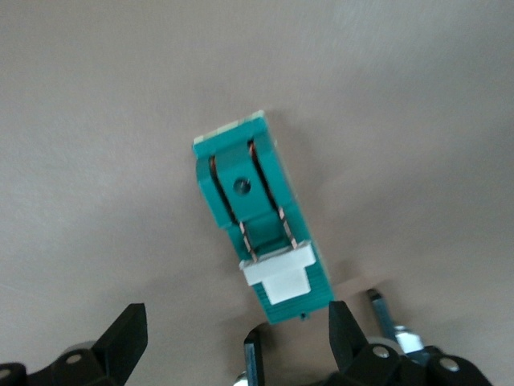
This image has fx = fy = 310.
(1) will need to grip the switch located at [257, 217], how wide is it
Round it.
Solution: about 4 centimetres
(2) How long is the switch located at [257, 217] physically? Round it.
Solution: about 12 centimetres
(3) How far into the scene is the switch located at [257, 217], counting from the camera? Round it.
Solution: about 16 centimetres
